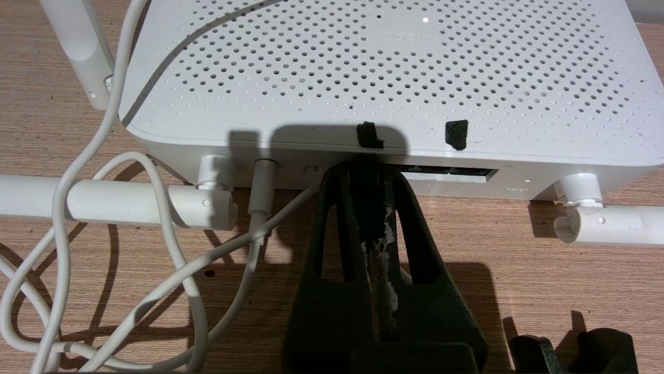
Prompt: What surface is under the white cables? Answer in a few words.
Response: A brown wood-look surface

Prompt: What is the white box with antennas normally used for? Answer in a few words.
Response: Providing a network or Wi-Fi connection

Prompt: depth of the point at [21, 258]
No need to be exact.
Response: 13 cm

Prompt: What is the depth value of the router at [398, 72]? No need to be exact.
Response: 13 cm

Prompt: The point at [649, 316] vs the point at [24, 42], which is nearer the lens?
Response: the point at [649, 316]

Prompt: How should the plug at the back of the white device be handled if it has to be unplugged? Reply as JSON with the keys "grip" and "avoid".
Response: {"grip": "hold the plug body and pull it straight out", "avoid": "yanking the cable or bending the plug sideways"}

